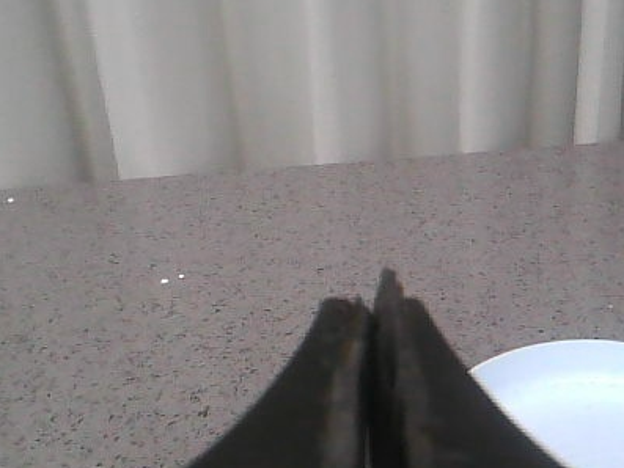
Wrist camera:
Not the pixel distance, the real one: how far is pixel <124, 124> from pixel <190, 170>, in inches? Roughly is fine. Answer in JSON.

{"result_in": 3}

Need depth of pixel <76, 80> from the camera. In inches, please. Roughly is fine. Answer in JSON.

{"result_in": 28}

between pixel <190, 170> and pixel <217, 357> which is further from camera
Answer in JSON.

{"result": "pixel <190, 170>"}

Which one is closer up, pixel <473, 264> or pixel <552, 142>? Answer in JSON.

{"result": "pixel <473, 264>"}

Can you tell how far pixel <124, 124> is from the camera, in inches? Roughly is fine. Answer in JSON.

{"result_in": 28}

